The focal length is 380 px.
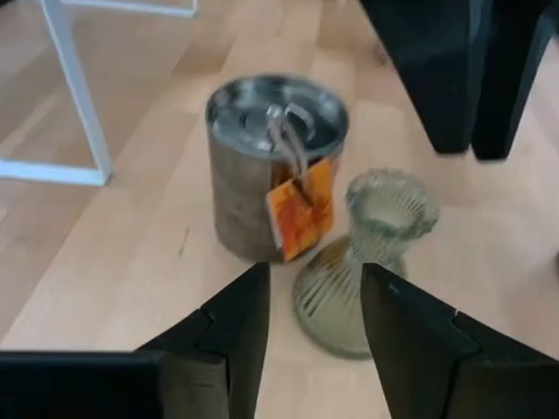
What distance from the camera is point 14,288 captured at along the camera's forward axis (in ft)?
0.71

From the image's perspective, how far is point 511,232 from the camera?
28.0cm

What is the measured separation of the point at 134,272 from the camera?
0.23 meters

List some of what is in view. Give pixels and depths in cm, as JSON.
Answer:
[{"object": "orange label", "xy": [301, 212], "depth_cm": 19.0}]

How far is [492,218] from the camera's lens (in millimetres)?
287

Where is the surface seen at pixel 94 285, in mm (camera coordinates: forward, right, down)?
(223, -110, 46)

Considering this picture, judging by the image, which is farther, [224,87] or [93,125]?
[93,125]

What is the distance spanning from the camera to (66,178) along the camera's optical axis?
0.910 feet

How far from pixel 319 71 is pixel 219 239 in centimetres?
25.0

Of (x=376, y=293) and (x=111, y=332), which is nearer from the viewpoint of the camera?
(x=376, y=293)

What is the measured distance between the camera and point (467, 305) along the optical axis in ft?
0.77

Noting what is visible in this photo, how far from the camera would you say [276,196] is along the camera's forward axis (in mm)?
175

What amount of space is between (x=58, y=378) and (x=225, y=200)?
0.592 feet

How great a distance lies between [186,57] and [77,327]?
1.021 feet

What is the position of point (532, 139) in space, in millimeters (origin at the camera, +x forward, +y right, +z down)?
(362, 245, -68)

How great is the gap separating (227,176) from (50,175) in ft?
0.54

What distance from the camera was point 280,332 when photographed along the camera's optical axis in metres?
0.21
